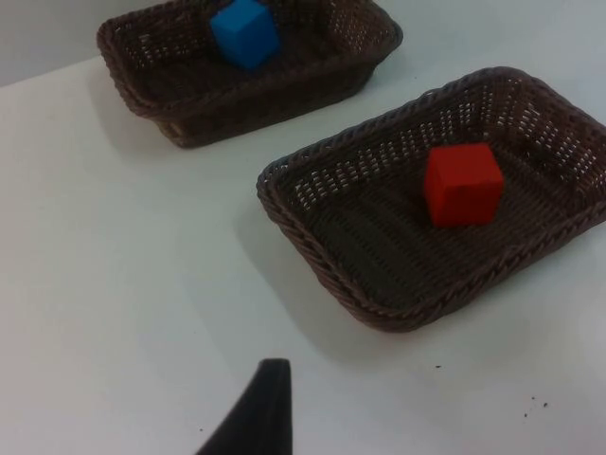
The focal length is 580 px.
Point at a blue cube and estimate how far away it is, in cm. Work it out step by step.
Pixel: (244, 32)
Edges: (219, 47), (273, 19)
Span in the image = √((273 − 219)² + (47 − 19)²) = 61 px
True span ≈ 6.7 cm
Distance from the camera = focal length × true span / span in the image = 580 × 6.7 / 61 = 63.7 cm
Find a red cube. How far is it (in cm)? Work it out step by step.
Pixel: (461, 185)
Edges: (460, 144), (467, 224)
Span in the image = √((467 − 460)² + (224 − 144)²) = 80 px
True span ≈ 6.9 cm
Distance from the camera = focal length × true span / span in the image = 580 × 6.9 / 80 = 50.0 cm
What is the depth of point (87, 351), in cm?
45.2
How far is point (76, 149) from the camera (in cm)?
60.8
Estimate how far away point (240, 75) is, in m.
0.655
